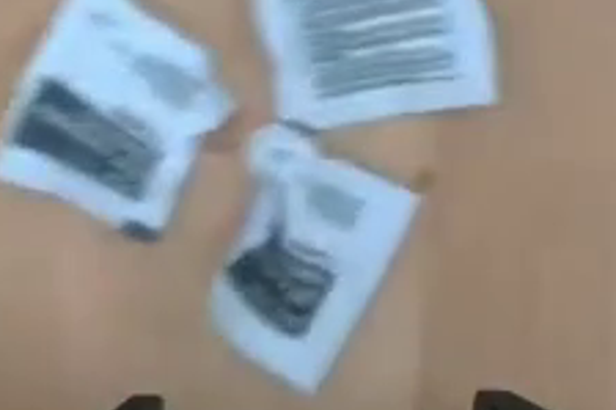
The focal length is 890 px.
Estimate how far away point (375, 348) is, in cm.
22.7
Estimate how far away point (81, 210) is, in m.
0.229
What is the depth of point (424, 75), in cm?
21.2
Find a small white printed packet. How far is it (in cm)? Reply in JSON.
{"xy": [122, 97], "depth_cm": 22.0}
